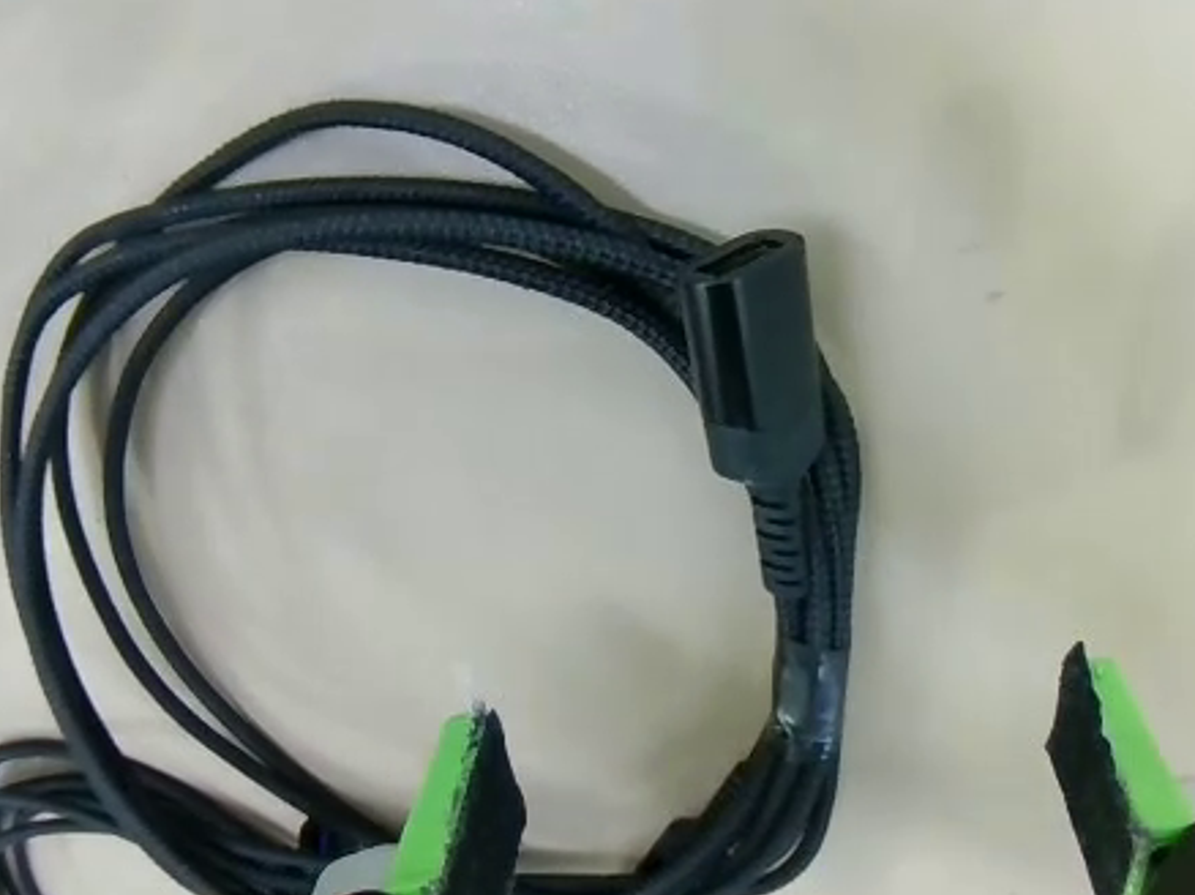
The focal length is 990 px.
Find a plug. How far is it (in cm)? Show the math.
Pixel: (751, 350)
Endpoints: (739, 239), (769, 491)
Span in pixels = sqrt((769 - 739)^2 + (491 - 239)^2) = 254 px
True span: about 3.4 cm
Distance = focal length * true span / span in pixels = 990 * 3.4 / 254 = 13.3 cm
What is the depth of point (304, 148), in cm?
14.9
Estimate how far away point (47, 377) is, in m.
0.17
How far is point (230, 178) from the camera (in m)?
0.15
